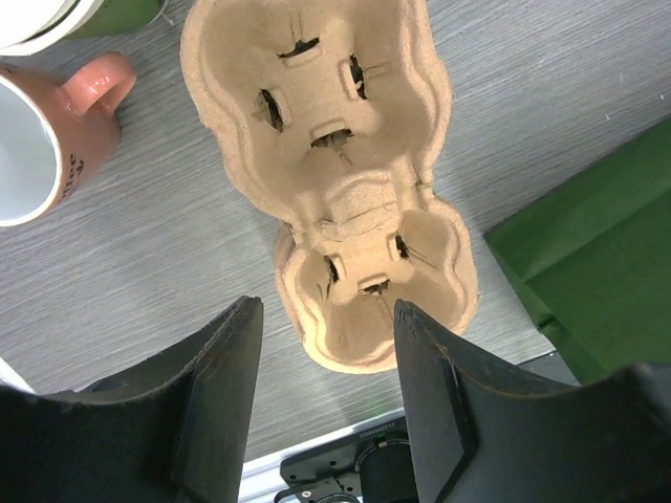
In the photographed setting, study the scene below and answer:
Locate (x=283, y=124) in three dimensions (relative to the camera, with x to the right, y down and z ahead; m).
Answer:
(-0.027, -0.067, 0.213)

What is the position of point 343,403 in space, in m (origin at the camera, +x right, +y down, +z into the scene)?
(0.006, 0.129, 0.354)

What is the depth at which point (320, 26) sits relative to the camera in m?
0.188

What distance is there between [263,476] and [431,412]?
0.352 metres

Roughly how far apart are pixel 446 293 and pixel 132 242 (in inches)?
8.32

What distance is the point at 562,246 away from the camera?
10.82 inches

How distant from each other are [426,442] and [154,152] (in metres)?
0.235

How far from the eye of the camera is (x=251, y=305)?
0.133 meters

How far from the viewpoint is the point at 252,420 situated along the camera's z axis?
0.357 metres

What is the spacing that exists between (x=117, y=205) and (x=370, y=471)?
28.5 centimetres

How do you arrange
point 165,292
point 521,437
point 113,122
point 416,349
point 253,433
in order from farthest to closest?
point 253,433
point 165,292
point 113,122
point 416,349
point 521,437

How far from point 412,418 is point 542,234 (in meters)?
0.210

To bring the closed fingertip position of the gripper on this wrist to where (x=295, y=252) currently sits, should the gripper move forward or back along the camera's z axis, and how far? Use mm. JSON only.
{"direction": "forward", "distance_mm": 49}

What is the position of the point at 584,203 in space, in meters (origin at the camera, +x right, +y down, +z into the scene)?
(0.166, -0.033, 0.273)

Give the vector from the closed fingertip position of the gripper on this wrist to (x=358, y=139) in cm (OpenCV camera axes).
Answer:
(1.4, -7.6, 6.0)

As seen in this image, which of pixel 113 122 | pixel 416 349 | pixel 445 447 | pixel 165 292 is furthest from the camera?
pixel 165 292

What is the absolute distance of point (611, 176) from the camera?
0.269 metres

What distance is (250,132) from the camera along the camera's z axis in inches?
6.95

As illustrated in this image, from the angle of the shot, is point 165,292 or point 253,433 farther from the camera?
point 253,433

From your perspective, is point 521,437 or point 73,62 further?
point 73,62

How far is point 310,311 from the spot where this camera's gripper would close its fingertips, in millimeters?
71

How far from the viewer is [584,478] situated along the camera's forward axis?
4.4cm

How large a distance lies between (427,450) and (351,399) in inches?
10.45

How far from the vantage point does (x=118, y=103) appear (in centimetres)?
22.2

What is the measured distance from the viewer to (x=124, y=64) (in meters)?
0.185

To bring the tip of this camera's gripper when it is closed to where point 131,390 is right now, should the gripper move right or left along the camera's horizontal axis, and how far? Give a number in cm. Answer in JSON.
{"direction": "left", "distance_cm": 3.0}

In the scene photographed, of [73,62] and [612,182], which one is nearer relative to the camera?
[73,62]
